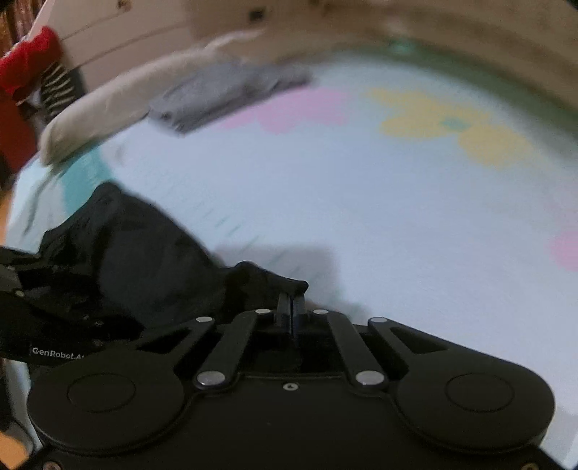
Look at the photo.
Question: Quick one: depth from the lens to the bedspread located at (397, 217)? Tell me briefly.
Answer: Close to 0.282 metres.

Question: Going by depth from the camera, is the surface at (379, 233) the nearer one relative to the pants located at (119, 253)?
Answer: no

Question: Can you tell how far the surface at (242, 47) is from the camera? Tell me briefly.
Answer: Roughly 0.672 metres from the viewpoint.

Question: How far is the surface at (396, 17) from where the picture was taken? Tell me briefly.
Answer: About 0.764 metres.

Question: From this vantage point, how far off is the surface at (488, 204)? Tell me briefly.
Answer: Roughly 0.283 metres.

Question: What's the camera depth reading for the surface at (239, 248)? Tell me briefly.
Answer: Depth: 0.271 metres.

